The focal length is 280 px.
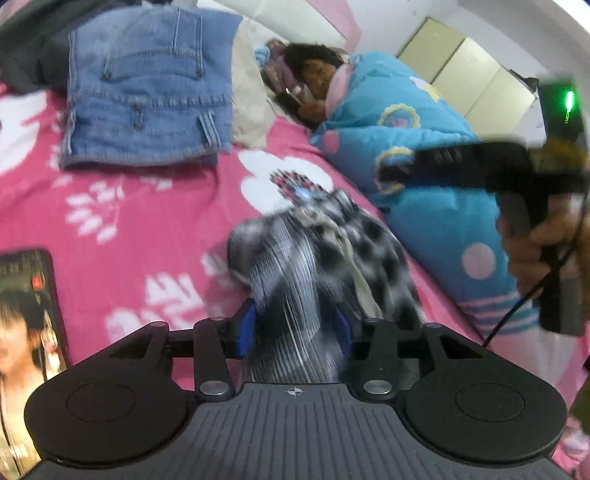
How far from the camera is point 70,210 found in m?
0.154

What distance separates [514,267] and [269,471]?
213 mm

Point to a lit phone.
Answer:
[26,314]

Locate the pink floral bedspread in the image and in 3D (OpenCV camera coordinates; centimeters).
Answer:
(129, 207), at (-13.8, -3.0, 19.8)

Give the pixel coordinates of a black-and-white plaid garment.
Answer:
[313,266]

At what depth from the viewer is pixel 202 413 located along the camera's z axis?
5.3 cm

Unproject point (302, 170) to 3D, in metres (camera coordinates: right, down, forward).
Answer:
(0.012, -0.131, 0.484)

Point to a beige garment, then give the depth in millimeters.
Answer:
(247, 100), 422 millimeters

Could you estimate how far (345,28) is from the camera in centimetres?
102.8

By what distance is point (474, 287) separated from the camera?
1.287ft

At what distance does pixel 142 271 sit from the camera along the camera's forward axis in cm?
16.4

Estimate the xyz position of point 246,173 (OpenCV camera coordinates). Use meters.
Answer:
(-0.067, -0.095, 0.364)

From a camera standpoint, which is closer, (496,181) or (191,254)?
(496,181)

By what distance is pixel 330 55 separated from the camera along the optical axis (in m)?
0.783

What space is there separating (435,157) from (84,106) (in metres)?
0.306

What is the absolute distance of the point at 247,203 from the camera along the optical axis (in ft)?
1.005

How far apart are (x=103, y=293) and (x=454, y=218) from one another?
492 millimetres

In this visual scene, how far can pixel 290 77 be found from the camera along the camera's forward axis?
0.792 m

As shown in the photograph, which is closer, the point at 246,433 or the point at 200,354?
the point at 246,433

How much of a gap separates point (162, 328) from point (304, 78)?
93.1 cm

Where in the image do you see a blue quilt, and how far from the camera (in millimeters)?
(424, 221), 462 millimeters

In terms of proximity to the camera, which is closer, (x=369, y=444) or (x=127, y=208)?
(x=369, y=444)
